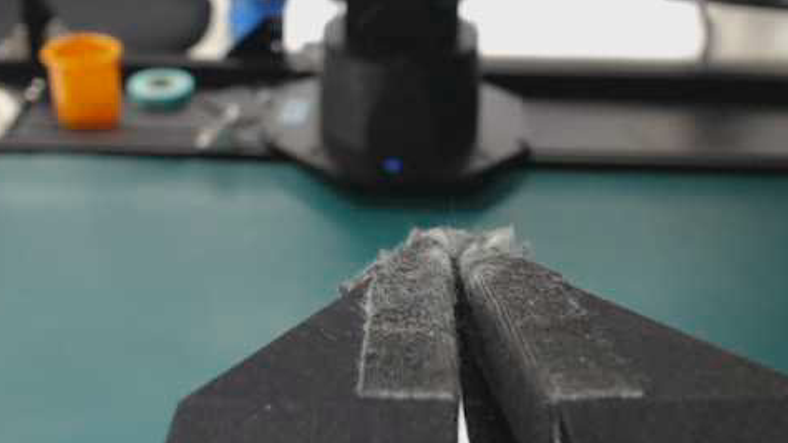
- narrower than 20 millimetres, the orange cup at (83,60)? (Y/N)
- N
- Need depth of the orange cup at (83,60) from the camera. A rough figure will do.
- approx. 0.82 metres
